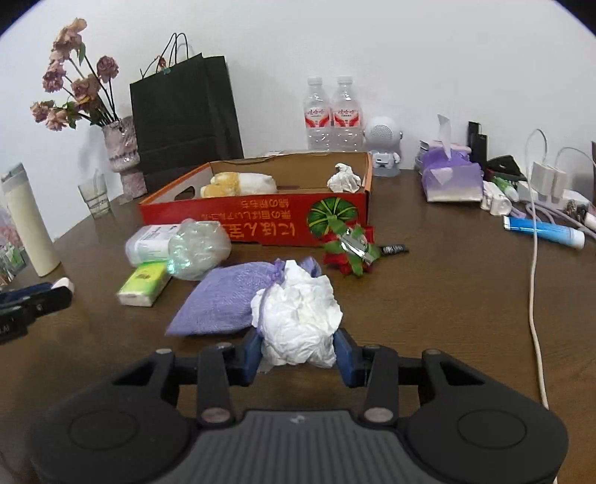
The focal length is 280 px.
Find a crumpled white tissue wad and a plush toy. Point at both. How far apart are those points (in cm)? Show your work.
Crumpled white tissue wad: pixel (298, 317), depth ~ 13.2 cm
Plush toy: pixel (238, 184), depth ~ 47.1 cm
Offset in the image plane ~ 20.3 cm
Depth offset = 47.1 - 13.2 = 33.9 cm
Straight-line distance = sqrt(offset in the image plane**2 + depth offset**2) = sqrt(20.3**2 + 33.9**2) = 39.5 cm
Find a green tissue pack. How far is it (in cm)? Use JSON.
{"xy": [143, 285], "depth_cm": 27.6}
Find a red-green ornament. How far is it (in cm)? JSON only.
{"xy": [350, 250], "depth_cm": 27.5}
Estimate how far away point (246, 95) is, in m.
0.584
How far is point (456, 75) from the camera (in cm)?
44.4
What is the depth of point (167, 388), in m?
0.070
